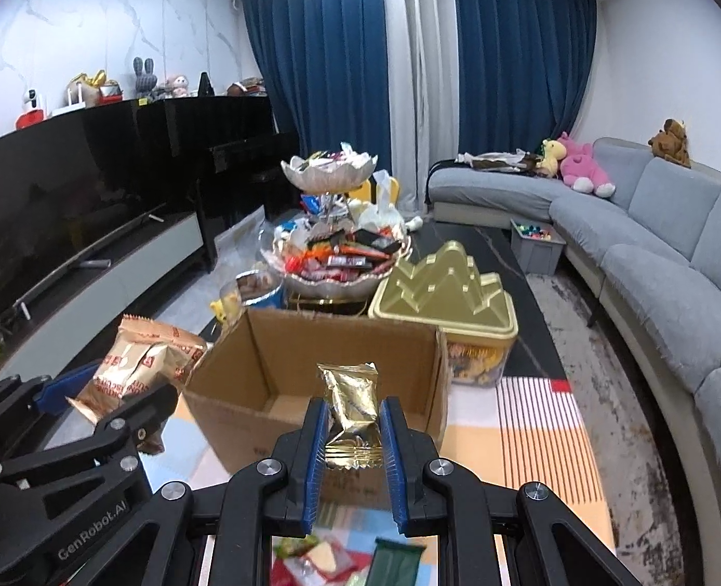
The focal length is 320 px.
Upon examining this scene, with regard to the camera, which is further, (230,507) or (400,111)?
(400,111)

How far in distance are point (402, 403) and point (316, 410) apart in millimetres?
311

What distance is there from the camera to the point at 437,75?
208.0 cm

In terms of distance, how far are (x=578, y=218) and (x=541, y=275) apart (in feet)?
1.363

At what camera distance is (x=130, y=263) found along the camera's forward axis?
3.830 ft

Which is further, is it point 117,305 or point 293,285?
point 117,305

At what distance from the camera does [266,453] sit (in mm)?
260

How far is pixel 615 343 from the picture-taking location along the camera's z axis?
104.2cm

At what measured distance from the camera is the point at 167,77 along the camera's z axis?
4.846 feet

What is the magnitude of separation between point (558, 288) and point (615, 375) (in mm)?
644

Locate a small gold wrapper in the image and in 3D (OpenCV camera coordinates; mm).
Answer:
(351, 409), at (-3, 46, 120)

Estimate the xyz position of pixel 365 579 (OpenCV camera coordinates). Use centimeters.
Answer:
(0.7, 26.7, 21.1)

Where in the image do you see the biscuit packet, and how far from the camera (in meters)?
(141, 367), 0.127 meters

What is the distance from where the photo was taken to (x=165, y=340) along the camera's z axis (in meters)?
0.147

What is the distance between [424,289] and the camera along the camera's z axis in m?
0.419

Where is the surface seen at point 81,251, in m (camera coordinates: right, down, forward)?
(-1.340, -0.240, 1.100)

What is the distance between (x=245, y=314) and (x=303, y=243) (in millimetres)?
345

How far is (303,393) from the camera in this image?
41.9cm

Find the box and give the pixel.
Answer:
(317, 373)

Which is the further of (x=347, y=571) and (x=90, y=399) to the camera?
(x=347, y=571)
